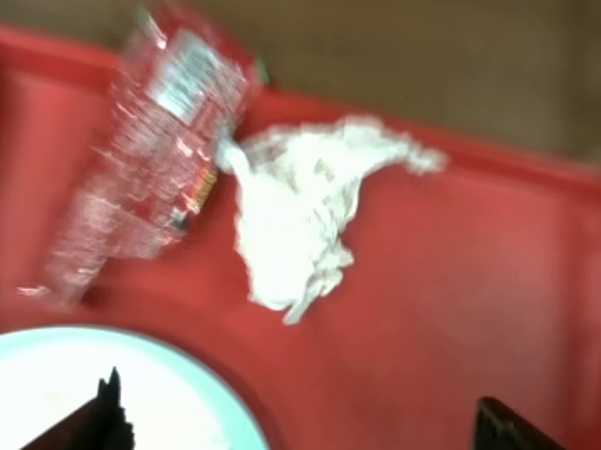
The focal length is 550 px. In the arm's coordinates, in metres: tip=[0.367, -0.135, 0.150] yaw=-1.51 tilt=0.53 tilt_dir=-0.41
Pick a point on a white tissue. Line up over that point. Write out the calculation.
White tissue: at (301, 167)
Spot straight below the gripper: (207, 308)
Offset right in the image ≈ 0.037 m
Offset up in the image ≈ 0.065 m
Image right, in the arm's axes = (cos(yaw), sin(yaw)) = (cos(-1.51), sin(-1.51)) = (0.061, -0.998)
Image up, in the arm's axes = (-sin(yaw), cos(yaw)) = (0.998, 0.061)
Move = offset right · image right + offset up · image up = 0.037 · (0.061, -0.998) + 0.065 · (0.998, 0.061) = (0.067, -0.033) m
Goal = tip + move = (0.367, -0.135) + (0.067, -0.033) = (0.434, -0.168) m
Length of the move = √(0.067² + (-0.033)²) = 0.075 m
Already lined up (within 0.02 m)? 0.075 ≥ 0.02, so no
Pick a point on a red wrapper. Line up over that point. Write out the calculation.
Red wrapper: at (188, 78)
Spot straight below the gripper: (207, 308)
Offset right in the image ≈ -0.011 m
Offset up in the image ≈ 0.100 m
Image right, in the arm's axes = (cos(yaw), sin(yaw)) = (cos(-1.51), sin(-1.51)) = (0.061, -0.998)
Image up, in the arm's axes = (-sin(yaw), cos(yaw)) = (0.998, 0.061)
Move = offset right · image right + offset up · image up = -0.011 · (0.061, -0.998) + 0.100 · (0.998, 0.061) = (0.099, 0.017) m
Goal = tip + move = (0.367, -0.135) + (0.099, 0.017) = (0.466, -0.118) m
Length of the move = √(0.099² + 0.017²) = 0.100 m
Already lined up (within 0.02 m)? 0.100 ≥ 0.02, so no
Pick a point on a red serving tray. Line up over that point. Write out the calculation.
Red serving tray: at (494, 298)
Spot straight below the gripper: (207, 308)
Offset right in the image ≈ 0.154 m
Offset up in the image ≈ 0.002 m
Image right, in the arm's axes = (cos(yaw), sin(yaw)) = (cos(-1.51), sin(-1.51)) = (0.061, -0.998)
Image up, in the arm's axes = (-sin(yaw), cos(yaw)) = (0.998, 0.061)
Move = offset right · image right + offset up · image up = 0.154 · (0.061, -0.998) + 0.002 · (0.998, 0.061) = (0.011, -0.154) m
Goal = tip + move = (0.367, -0.135) + (0.011, -0.154) = (0.378, -0.289) m
Length of the move = √(0.011² + (-0.154)²) = 0.154 m
Already lined up (within 0.02 m)? 0.154 ≥ 0.02, so no
